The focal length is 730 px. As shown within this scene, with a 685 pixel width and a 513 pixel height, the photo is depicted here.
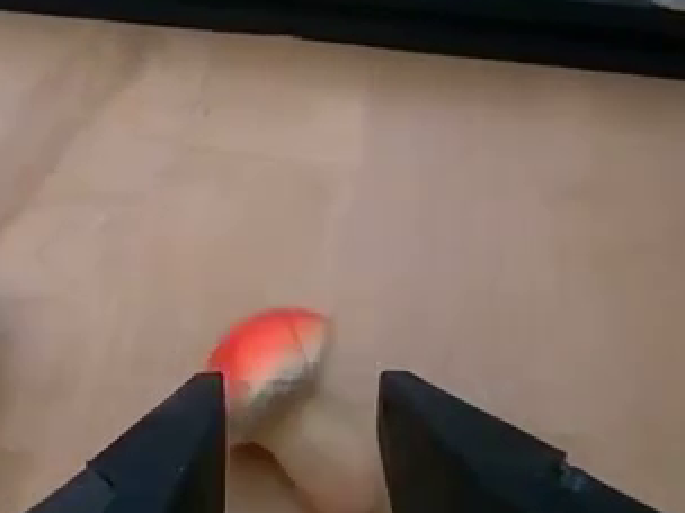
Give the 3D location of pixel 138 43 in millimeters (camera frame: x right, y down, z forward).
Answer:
(-57, -60, 202)

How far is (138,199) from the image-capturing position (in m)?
0.15

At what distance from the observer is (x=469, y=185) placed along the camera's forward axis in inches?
6.41

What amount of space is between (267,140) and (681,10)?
11.4 cm

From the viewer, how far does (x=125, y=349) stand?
0.12 m

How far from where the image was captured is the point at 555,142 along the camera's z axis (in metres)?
0.18

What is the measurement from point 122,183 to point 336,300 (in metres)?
0.06

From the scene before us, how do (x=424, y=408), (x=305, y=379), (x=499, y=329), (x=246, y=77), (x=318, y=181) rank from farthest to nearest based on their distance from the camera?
(x=246, y=77) > (x=318, y=181) > (x=499, y=329) > (x=305, y=379) > (x=424, y=408)

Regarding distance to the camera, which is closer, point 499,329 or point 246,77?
point 499,329

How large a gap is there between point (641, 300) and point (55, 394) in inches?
4.19

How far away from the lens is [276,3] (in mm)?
211

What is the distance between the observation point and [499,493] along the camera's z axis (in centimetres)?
7.0

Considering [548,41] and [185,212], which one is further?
[548,41]

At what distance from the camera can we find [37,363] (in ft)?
0.39

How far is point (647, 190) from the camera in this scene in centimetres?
17.0

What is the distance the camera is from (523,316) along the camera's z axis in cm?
13.7

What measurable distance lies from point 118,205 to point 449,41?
106 mm

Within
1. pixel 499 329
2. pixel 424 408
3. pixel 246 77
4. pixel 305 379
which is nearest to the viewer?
pixel 424 408

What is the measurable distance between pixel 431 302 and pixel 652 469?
0.143ft

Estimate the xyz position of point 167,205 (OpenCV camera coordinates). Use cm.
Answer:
(-3.7, -1.1, 15.0)

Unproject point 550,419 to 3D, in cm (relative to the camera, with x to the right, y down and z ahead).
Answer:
(3.3, 2.6, 12.2)

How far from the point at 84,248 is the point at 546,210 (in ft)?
0.31

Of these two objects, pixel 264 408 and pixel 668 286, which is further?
pixel 668 286
